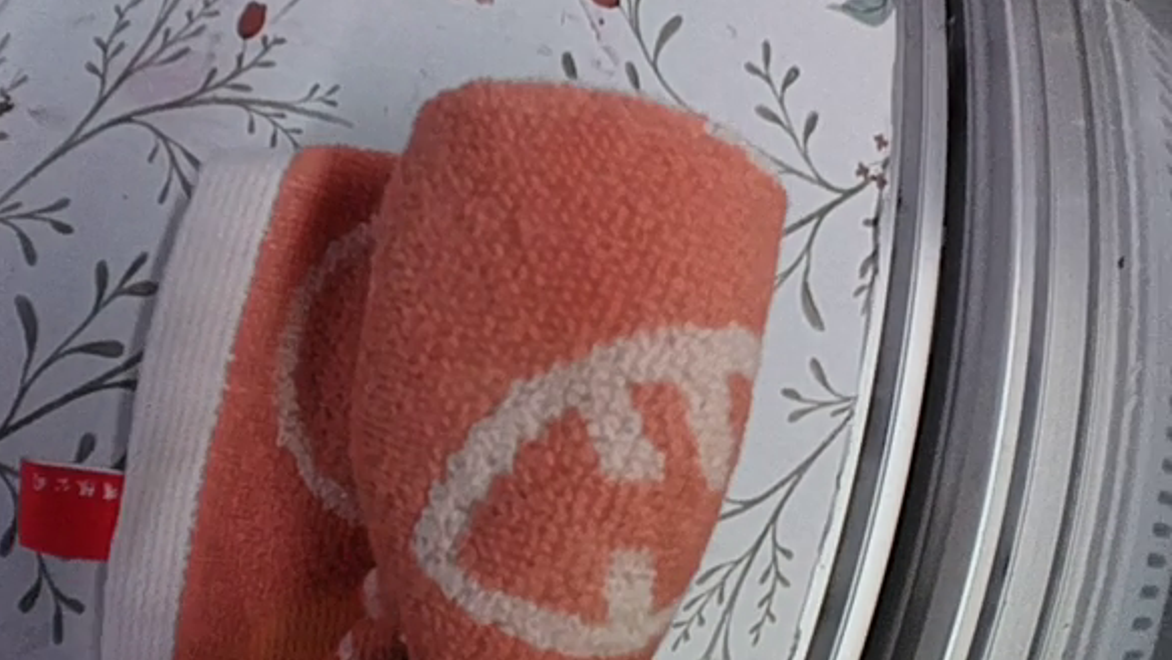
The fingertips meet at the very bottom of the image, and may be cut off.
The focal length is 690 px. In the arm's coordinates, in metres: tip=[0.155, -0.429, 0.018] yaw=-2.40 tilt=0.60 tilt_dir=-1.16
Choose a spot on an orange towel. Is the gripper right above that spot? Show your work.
Orange towel: pixel (495, 379)
Spot straight below the gripper: (524, 651)
Gap right in the picture ≈ -0.010 m
Gap up in the picture ≈ 0.041 m
Picture right, in the arm's axes = (cos(yaw), sin(yaw)) = (cos(-2.40), sin(-2.40)) = (-0.737, -0.675)
Picture up, in the arm's axes = (-sin(yaw), cos(yaw)) = (0.675, -0.737)
Move = gap right × picture right + gap up × picture up = -0.010 × (-0.737, -0.675) + 0.041 × (0.675, -0.737) = (0.035, -0.023) m
Goal = tip + move = (0.155, -0.429) + (0.035, -0.023) = (0.190, -0.452) m
Length of the move = √(0.035² + (-0.023)²) = 0.042 m
Lined up (within 0.02 m)? 0.042 ≥ 0.02, so no
